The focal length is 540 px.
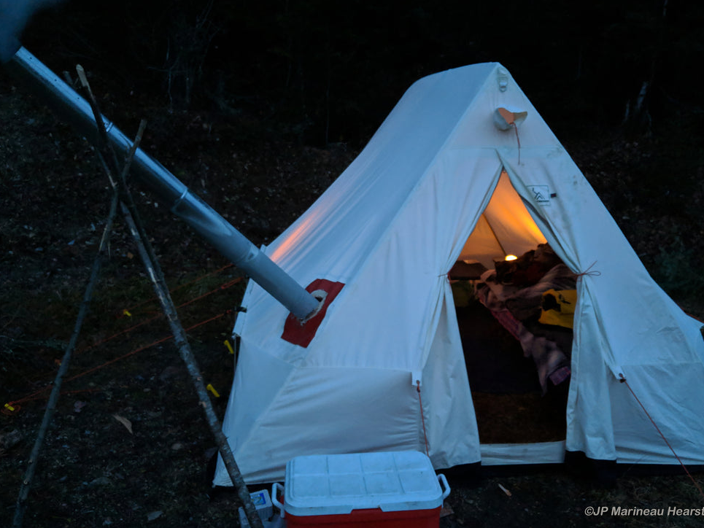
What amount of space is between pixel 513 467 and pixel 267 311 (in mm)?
2054

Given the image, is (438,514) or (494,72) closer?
(438,514)

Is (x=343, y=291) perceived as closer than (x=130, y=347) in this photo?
Yes

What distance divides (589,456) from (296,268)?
252cm

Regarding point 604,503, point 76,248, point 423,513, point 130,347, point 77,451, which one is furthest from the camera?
point 76,248

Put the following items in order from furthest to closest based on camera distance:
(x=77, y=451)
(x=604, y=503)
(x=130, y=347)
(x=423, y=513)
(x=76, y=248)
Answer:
(x=76, y=248) → (x=130, y=347) → (x=77, y=451) → (x=604, y=503) → (x=423, y=513)

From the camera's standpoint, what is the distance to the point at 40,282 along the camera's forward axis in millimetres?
6718

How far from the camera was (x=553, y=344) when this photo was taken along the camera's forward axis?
4345 millimetres

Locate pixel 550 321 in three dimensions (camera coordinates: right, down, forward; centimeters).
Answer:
(170, 49, 462)

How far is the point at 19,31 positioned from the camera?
7.60 ft

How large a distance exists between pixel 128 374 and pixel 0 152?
5.39 metres

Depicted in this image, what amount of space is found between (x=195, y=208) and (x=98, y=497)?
2.14m

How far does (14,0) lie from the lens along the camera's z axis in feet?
7.72

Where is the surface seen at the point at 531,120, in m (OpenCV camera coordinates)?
(1.32, -1.05, 3.93)

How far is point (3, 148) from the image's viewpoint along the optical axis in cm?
839

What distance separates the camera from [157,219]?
8.16 metres

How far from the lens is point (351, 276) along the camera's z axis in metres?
3.64

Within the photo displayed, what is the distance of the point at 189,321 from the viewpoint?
6155 mm

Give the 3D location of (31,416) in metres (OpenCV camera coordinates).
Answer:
(-2.57, 1.21, 4.40)

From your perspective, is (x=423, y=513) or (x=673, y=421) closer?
(x=423, y=513)

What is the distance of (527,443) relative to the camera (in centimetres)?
363

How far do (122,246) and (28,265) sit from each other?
1.15 meters

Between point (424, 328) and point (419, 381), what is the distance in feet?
1.10
